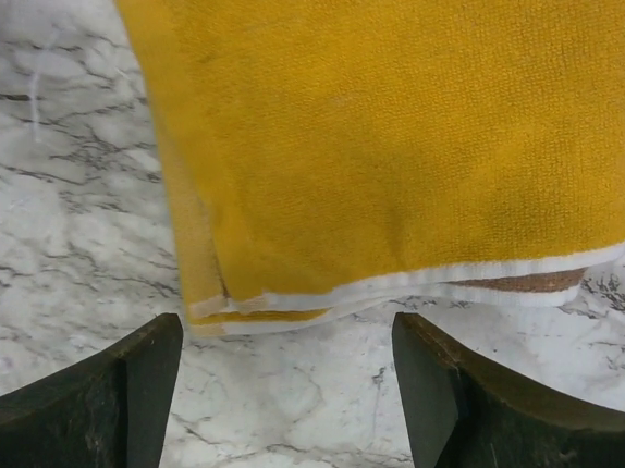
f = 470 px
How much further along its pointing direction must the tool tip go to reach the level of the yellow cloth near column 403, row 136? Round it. 2 inches
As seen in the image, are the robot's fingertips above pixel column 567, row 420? yes
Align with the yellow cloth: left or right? right
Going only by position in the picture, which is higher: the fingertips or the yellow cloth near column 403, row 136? the yellow cloth near column 403, row 136
